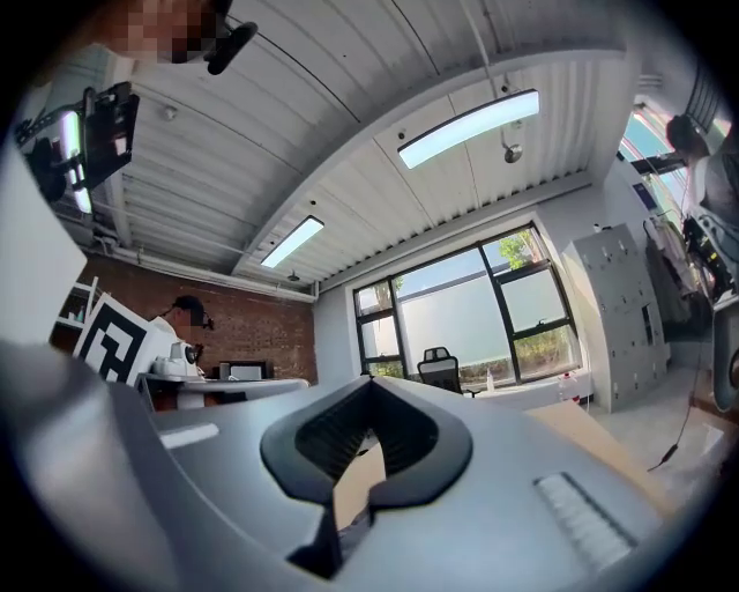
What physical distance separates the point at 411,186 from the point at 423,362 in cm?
208.4

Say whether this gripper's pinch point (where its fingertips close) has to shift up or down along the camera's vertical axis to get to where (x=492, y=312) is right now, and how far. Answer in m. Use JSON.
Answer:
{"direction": "down", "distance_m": 0.237}

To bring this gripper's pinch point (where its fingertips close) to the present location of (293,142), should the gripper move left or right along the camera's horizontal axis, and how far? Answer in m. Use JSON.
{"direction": "left", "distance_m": 0.668}

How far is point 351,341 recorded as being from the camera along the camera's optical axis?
10.492 ft

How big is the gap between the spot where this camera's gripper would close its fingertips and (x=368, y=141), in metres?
1.730

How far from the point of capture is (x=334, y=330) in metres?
3.460

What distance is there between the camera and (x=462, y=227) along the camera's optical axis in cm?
225.1

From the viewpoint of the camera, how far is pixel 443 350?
2.047m

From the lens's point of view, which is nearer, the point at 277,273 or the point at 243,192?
the point at 243,192

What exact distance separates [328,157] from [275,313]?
299.8 cm

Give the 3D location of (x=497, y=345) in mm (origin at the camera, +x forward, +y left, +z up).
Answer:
(2087, -1683, -734)

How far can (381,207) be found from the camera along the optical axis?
2.016 metres

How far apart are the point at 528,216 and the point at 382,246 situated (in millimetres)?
2287

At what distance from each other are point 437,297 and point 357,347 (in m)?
1.756

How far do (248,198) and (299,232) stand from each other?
698 mm

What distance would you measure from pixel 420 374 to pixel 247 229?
2875 mm

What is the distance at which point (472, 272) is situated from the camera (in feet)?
8.106

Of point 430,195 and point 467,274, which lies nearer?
point 430,195

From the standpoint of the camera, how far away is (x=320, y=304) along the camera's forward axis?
12.664ft

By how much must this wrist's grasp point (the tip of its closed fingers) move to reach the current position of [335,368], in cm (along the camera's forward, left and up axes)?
(314.2, 80.5, -145.5)

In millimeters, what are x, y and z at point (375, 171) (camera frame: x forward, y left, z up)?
(1517, 4, 1193)

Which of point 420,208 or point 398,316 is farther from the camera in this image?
point 398,316

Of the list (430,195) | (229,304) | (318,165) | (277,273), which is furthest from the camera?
(277,273)

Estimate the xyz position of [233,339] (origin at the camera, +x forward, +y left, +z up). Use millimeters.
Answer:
(2392, 2394, -788)

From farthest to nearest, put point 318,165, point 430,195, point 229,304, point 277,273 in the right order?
point 277,273, point 229,304, point 430,195, point 318,165

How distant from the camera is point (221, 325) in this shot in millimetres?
2276

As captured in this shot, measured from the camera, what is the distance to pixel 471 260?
2504 mm
